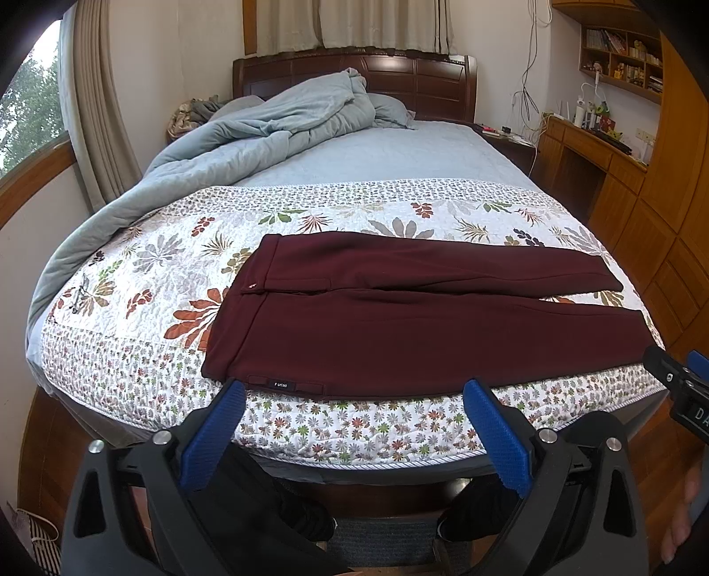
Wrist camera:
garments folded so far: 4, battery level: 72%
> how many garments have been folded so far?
4 garments
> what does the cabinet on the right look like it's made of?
wood
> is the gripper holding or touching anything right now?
no, nothing
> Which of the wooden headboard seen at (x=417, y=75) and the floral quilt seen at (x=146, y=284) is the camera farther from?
Between the floral quilt seen at (x=146, y=284) and the wooden headboard seen at (x=417, y=75), the one that lies farther from the camera is the wooden headboard.
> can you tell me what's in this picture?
a pair of dark red trousers is laid out flat on a bed with a floral cover, in a bedroom with wooden furniture, with two black and blue gripper arms in the foreground.
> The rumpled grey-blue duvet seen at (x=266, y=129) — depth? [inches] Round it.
Along the camera's viewing axis, the rumpled grey-blue duvet seen at (x=266, y=129) is 38 inches out.
